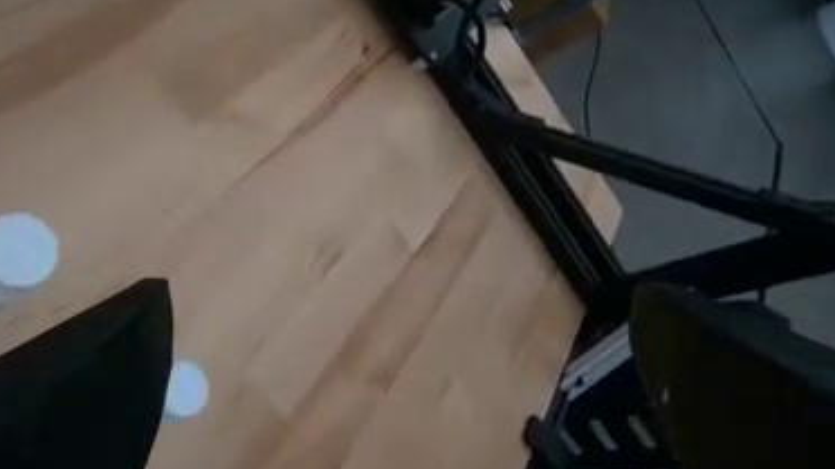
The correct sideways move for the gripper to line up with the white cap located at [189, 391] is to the left.
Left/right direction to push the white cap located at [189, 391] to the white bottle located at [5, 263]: left.
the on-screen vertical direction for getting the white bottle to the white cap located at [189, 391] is down
